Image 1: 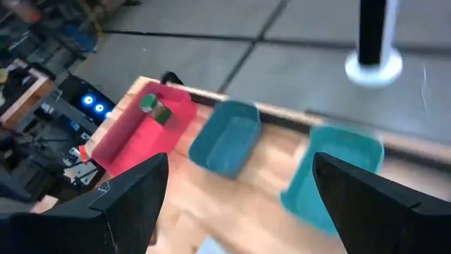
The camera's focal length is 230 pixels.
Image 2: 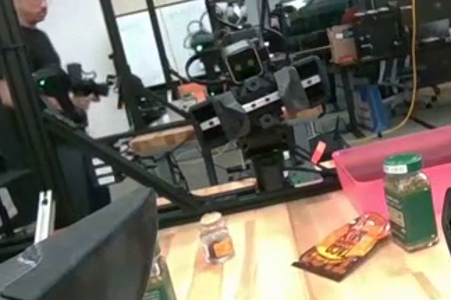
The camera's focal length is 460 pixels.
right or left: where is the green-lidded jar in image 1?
Left
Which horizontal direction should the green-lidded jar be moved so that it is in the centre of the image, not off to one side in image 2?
Left
